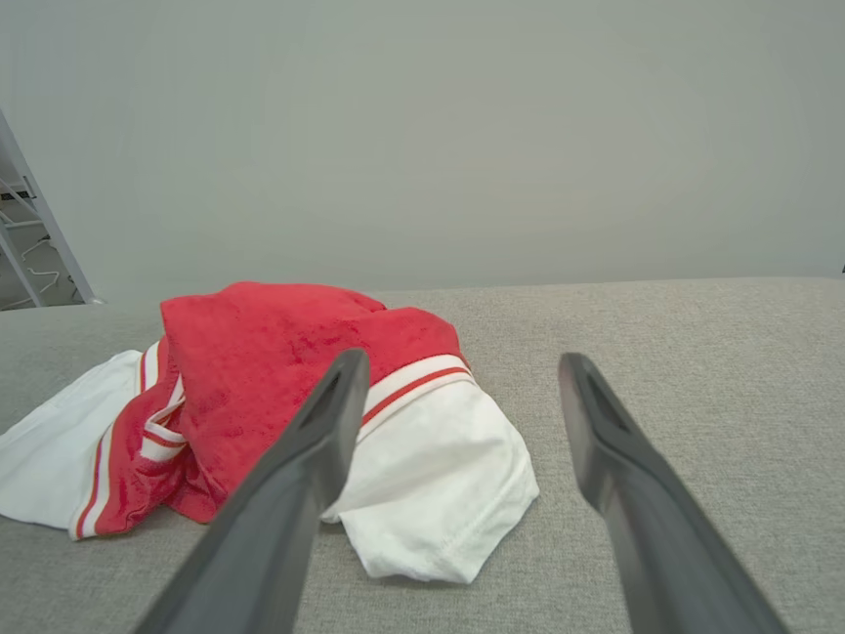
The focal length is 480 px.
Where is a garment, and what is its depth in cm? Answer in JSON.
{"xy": [146, 441], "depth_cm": 23.8}
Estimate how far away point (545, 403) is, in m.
0.297
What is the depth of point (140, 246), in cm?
75.1
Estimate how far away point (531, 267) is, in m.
0.657
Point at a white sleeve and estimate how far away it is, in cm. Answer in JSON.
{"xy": [441, 491], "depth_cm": 22.0}
